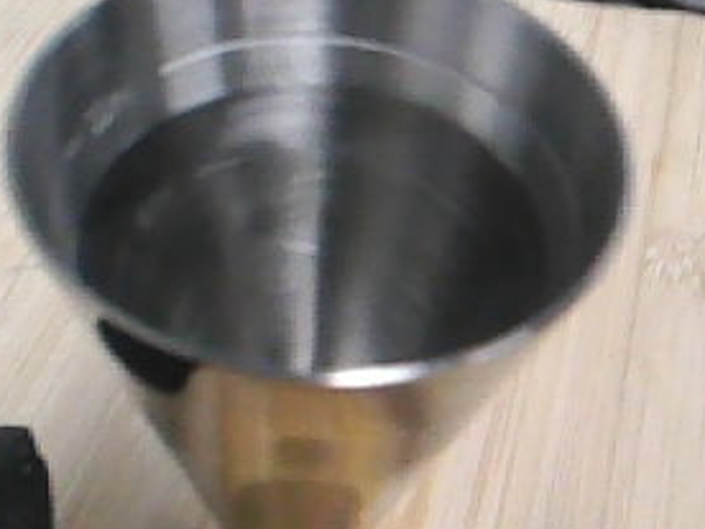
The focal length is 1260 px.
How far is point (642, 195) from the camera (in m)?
0.261
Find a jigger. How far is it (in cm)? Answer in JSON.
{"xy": [318, 177], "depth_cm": 11.4}
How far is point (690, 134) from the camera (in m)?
0.276
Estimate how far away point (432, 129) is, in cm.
11.1
